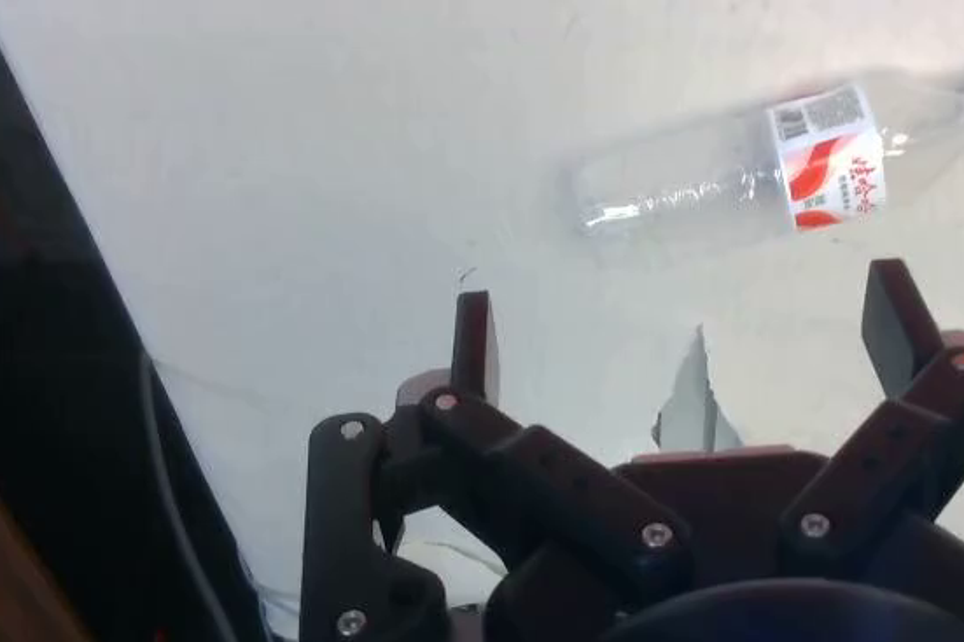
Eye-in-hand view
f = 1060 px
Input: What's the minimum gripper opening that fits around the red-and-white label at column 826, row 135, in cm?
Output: 5.0 centimeters
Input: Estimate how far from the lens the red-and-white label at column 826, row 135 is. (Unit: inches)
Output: 20.9 inches
